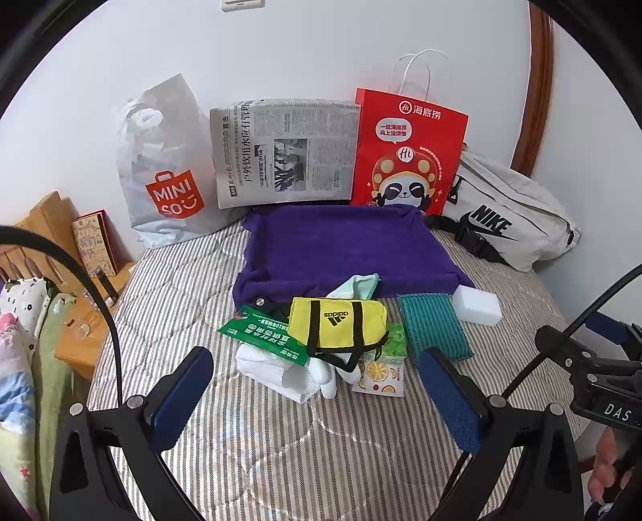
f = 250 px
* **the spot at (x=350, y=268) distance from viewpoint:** 39.8 centimetres
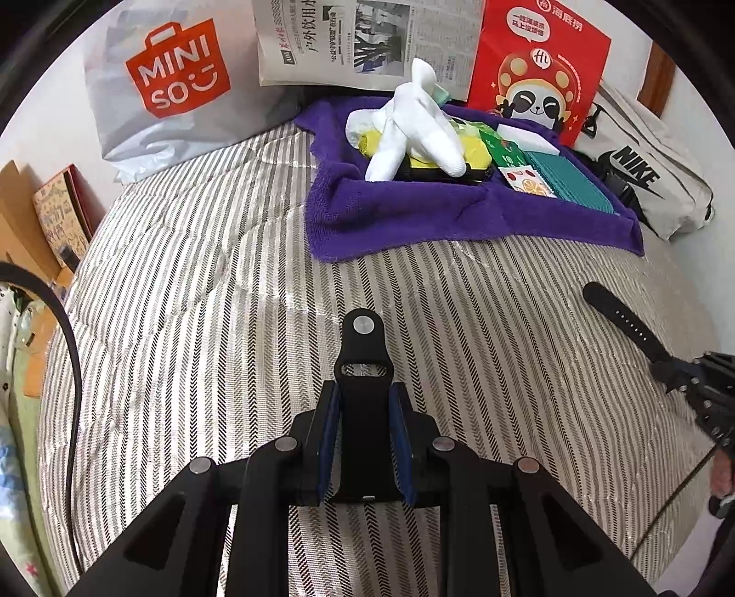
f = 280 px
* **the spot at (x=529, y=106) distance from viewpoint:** 26.2 centimetres
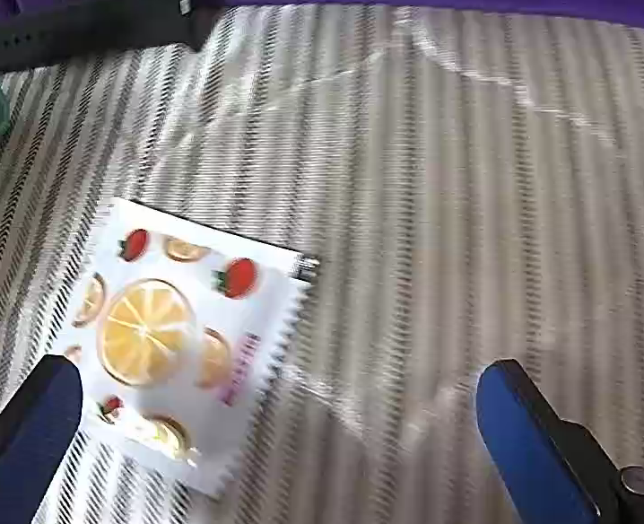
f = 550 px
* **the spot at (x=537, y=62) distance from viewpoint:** 15.9 centimetres
